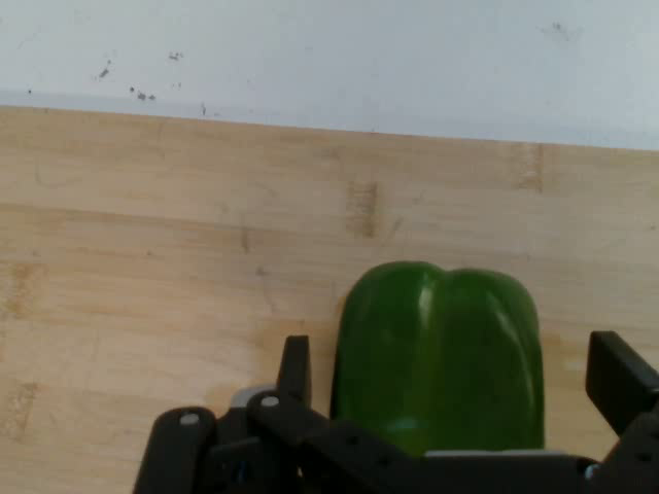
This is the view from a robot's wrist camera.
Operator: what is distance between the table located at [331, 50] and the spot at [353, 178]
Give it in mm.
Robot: 67
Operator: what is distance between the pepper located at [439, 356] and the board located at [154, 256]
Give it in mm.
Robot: 131
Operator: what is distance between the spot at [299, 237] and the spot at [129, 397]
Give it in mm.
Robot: 91
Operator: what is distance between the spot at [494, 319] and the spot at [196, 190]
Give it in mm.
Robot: 137
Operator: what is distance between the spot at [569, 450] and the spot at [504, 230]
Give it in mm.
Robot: 82
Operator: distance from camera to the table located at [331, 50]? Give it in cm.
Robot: 27.9
